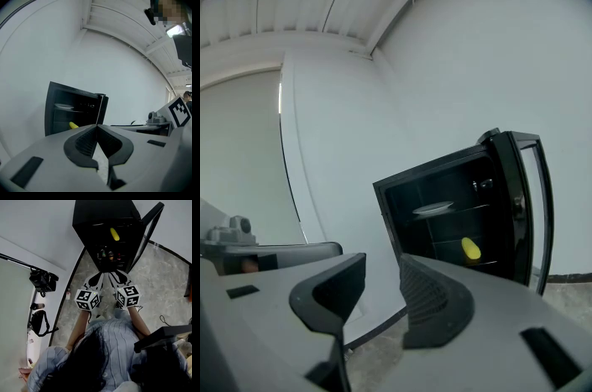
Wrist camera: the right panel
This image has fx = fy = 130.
### Tell me which of the surface at (379,90) and the white plate at (432,208) sits nearer to the lens. Reply in plain English.
I'd say the white plate at (432,208).

### Out of the surface at (477,215) and the surface at (389,307), which one is the farther away? Reply in plain English.
The surface at (389,307) is further away.

### Please tell me the depth of the surface at (316,198) as seen from the camera. Give it in millimeters. Reply in plain English.
646 millimetres from the camera.

